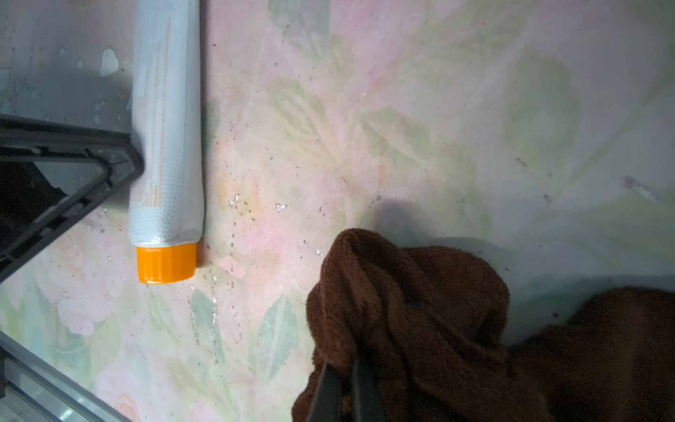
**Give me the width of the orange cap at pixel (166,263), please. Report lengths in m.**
Approx. 0.020 metres

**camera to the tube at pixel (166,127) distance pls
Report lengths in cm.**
Approx. 13.3 centimetres

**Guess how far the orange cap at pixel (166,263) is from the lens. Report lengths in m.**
Approx. 0.138 metres

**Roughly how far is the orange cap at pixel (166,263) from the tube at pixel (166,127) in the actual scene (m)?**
Approx. 0.072 metres

